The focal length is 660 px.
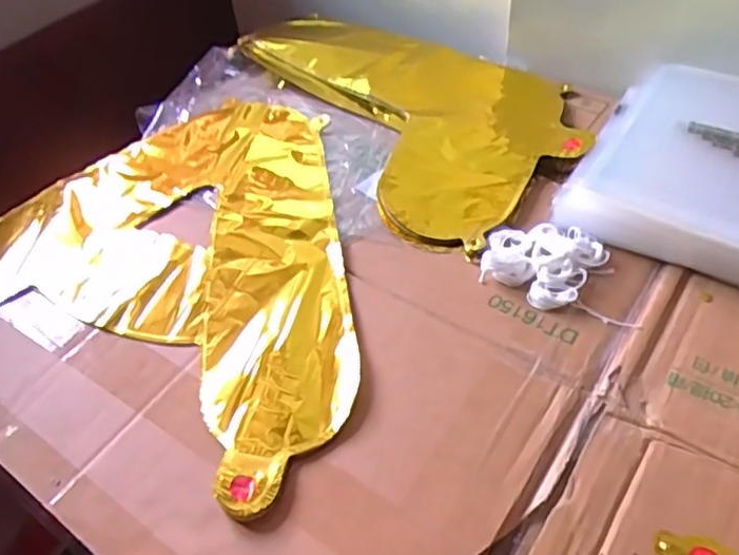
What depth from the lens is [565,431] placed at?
40.4 centimetres

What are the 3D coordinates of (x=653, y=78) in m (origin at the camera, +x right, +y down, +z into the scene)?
(0.259, -0.182, 0.618)

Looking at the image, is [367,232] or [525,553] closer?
[525,553]

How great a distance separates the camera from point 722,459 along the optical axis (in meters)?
0.385

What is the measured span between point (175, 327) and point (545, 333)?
0.267m

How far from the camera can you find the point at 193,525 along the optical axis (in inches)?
14.87

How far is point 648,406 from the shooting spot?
41.1 centimetres

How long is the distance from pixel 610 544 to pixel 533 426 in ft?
0.252

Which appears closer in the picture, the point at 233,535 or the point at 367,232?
the point at 233,535

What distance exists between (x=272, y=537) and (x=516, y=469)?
0.481 ft

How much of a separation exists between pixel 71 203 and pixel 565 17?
507mm

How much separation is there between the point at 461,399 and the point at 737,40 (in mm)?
433

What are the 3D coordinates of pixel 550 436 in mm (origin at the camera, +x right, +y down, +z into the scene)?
(109, 96, 403)

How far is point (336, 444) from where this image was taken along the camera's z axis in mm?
404

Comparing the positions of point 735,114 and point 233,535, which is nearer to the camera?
point 233,535

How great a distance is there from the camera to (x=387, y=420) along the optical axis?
1.355 ft

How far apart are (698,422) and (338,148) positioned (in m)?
0.371

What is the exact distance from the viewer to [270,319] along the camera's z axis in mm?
469

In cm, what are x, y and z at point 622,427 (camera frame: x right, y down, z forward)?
(15.1, 9.0, 40.3)

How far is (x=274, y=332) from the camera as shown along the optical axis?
46.4 cm

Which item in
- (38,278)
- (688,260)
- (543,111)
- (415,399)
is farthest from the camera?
(543,111)

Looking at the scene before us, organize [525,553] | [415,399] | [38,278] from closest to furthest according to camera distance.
1. [525,553]
2. [415,399]
3. [38,278]

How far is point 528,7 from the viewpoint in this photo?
65.8 centimetres
